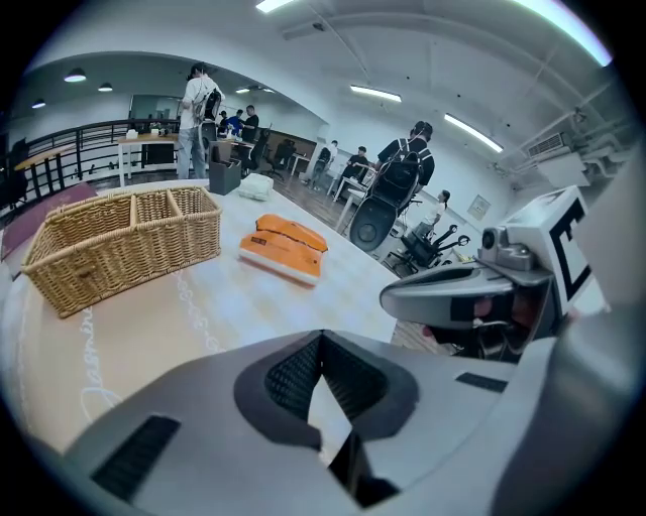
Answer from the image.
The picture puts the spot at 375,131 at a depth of three hundred forty-four centimetres.
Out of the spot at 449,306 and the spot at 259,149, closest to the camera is the spot at 449,306.
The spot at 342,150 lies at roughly four hundred eight centimetres from the camera.
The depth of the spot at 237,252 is twenty-eight centimetres.
